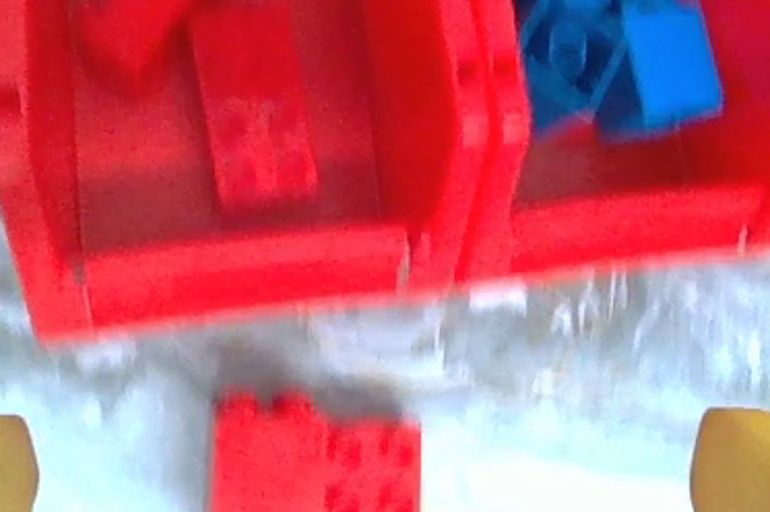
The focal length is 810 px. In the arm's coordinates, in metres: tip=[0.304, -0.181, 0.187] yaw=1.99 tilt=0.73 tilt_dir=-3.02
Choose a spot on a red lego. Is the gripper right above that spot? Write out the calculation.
Red lego: at (248, 71)
Spot straight below the gripper: (231, 399)
Gap right in the picture ≈ 0.003 m
Gap up in the picture ≈ 0.100 m
Picture right, in the arm's axes = (cos(yaw), sin(yaw)) = (cos(1.99), sin(1.99)) = (-0.407, 0.913)
Picture up, in the arm's axes = (-sin(yaw), cos(yaw)) = (-0.913, -0.407)
Move = gap right · picture right + gap up · picture up = 0.003 · (-0.407, 0.913) + 0.100 · (-0.913, -0.407) = (-0.093, -0.038) m
Goal = tip + move = (0.304, -0.181) + (-0.093, -0.038) = (0.211, -0.219) m
Length of the move = √((-0.093)² + (-0.038)²) = 0.100 m
Lined up (within 0.02 m)? 0.100 ≥ 0.02, so no
